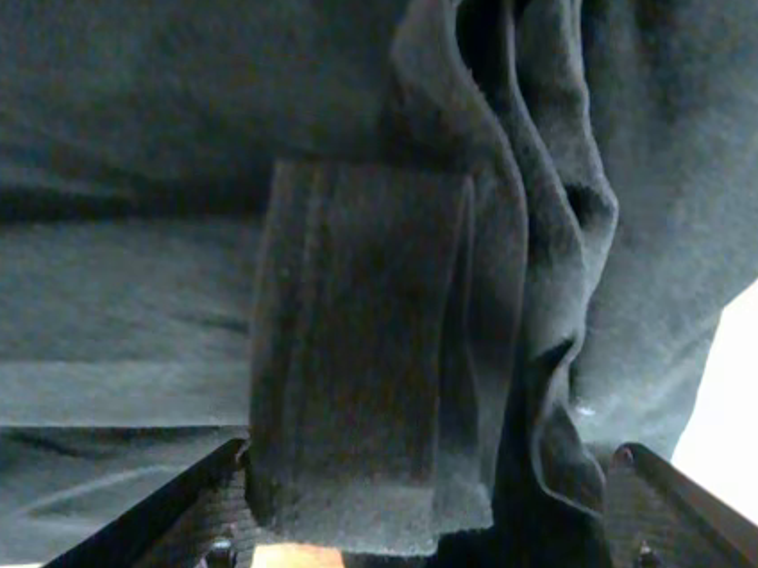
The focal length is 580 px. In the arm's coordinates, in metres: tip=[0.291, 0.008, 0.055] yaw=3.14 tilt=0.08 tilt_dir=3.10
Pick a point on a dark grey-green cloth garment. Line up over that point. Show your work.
Dark grey-green cloth garment: at (606, 83)
Going straight down, the gripper lands at: (415, 292)
Gap right in the picture ≈ 0.038 m
Gap up in the picture ≈ 0.056 m
Picture right, in the arm's axes = (cos(yaw), sin(yaw)) = (cos(3.14), sin(3.14)) = (-1.000, 0.002)
Picture up, in the arm's axes = (-sin(yaw), cos(yaw)) = (-0.002, -1.000)
Move = gap right × picture right + gap up × picture up = 0.038 × (-1.000, 0.002) + 0.056 × (-0.002, -1.000) = (-0.038, -0.056) m
Goal = tip + move = (0.291, 0.008) + (-0.038, -0.056) = (0.253, -0.048) m
Distance to move = √((-0.038)² + (-0.056)²) = 0.068 m
Already lined up (within 0.02 m)? 0.068 ≥ 0.02, so no
